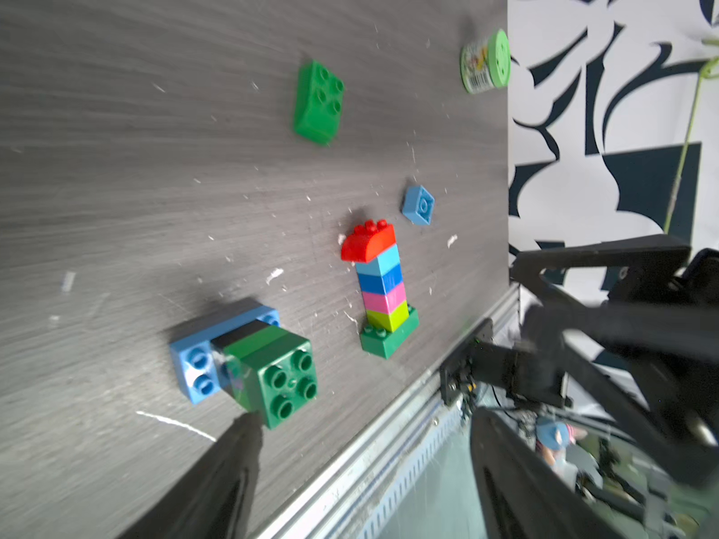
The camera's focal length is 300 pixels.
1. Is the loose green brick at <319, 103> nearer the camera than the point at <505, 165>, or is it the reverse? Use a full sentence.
Measured from the camera, the closer of the loose green brick at <319, 103> and the point at <505, 165> is the loose green brick at <319, 103>.
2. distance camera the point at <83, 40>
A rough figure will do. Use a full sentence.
The image puts the point at <83, 40> at a depth of 14 centimetres.
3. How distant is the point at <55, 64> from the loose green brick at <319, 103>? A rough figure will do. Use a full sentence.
Taking depth into account, the loose green brick at <319, 103> and the point at <55, 64> are 14 centimetres apart.
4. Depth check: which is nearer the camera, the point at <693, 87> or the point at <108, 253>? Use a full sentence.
Depth-wise, of the point at <693, 87> and the point at <108, 253>, the nearer is the point at <108, 253>.
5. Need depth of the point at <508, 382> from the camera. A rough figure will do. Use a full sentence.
The distance between the lens and the point at <508, 382> is 46 centimetres.
